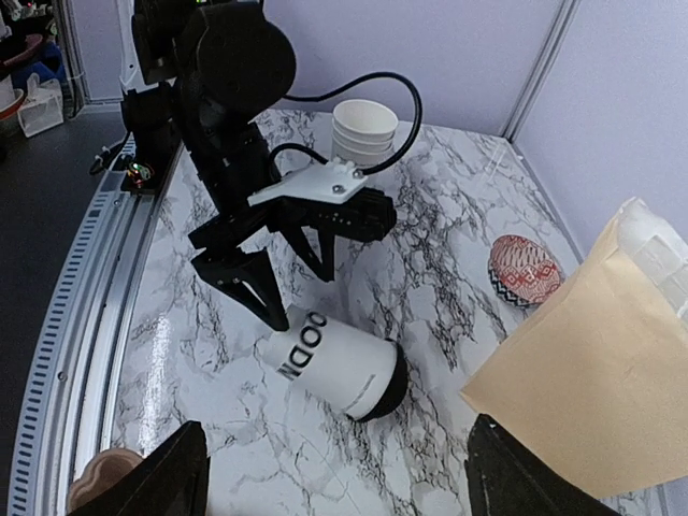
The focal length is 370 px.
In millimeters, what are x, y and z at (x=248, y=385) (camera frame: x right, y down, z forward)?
(-92, 137, 370)

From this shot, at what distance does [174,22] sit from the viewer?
20.9 cm

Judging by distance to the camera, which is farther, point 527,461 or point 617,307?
point 617,307

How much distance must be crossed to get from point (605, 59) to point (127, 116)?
33.21 inches

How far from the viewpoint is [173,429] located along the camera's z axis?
0.325 m

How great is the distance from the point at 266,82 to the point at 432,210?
450 mm

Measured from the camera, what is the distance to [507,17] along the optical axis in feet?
2.027

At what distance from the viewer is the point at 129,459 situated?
0.262m

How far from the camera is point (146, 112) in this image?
466 millimetres

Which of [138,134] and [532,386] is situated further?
[138,134]

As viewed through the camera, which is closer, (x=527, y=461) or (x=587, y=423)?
(x=527, y=461)

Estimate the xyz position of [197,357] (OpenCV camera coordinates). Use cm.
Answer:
(-15.2, 11.2, 37.9)

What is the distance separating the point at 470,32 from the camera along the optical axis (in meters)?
0.649

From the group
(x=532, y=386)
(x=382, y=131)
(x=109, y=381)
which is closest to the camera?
(x=532, y=386)

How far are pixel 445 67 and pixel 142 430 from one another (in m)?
0.835

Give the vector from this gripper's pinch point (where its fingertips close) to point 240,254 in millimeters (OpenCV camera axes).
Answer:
(-66, -53, 156)

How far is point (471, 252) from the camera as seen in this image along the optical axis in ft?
1.785

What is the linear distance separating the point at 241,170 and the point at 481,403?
343mm

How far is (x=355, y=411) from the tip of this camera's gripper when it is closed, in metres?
0.219

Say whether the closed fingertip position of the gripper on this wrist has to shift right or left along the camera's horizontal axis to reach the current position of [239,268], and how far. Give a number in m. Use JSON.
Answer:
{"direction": "left", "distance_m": 0.064}

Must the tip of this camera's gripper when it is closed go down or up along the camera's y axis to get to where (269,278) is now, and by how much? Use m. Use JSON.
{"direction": "up", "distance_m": 0.036}

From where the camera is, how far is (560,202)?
0.672 metres

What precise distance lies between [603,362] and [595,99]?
593 mm

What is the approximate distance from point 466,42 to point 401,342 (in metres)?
0.636

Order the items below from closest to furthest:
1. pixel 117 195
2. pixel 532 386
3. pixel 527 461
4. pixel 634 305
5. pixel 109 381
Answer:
pixel 527 461
pixel 634 305
pixel 532 386
pixel 109 381
pixel 117 195

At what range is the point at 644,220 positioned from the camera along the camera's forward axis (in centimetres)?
22.2

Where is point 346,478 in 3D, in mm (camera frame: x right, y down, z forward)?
(11, 222, 323)
